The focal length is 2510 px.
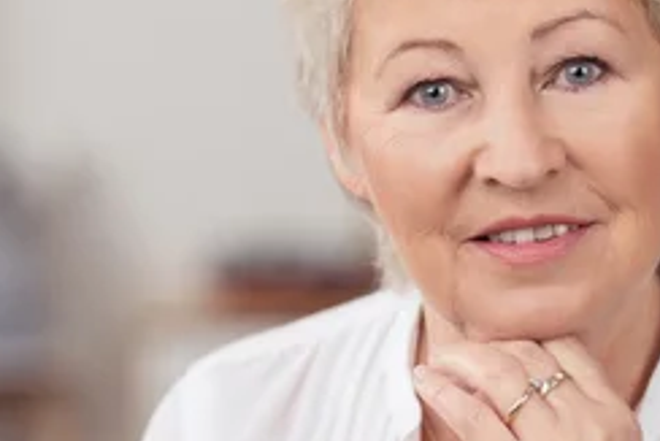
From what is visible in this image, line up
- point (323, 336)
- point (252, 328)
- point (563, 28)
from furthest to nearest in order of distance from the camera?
point (252, 328) > point (323, 336) > point (563, 28)

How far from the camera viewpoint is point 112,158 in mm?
5121

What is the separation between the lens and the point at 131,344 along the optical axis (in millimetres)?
5106

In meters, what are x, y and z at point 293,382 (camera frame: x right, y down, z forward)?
(-0.02, 0.09, 1.47)

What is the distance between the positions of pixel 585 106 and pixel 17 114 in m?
3.92

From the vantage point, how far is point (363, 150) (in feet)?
4.37

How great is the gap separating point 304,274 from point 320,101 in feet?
10.9

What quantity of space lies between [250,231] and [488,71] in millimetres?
3880

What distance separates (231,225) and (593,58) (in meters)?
3.90

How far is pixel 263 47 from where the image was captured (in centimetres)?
514

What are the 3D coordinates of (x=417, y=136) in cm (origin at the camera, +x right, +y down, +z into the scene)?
(5, -4, 130)

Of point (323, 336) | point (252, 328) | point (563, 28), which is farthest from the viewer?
point (252, 328)

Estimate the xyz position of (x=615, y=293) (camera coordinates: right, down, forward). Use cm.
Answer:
(14, 4, 129)

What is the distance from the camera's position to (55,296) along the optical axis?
5.12 metres

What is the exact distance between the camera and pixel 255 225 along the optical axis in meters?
5.15

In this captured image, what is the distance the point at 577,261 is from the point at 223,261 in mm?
3521

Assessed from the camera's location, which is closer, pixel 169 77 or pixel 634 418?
pixel 634 418

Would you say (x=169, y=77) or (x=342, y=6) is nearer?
(x=342, y=6)

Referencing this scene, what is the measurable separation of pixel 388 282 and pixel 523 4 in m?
0.27

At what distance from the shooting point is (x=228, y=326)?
4.64 meters

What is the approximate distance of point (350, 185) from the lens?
1.41 meters

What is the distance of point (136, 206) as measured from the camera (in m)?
5.13

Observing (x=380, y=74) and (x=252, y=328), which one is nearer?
(x=380, y=74)
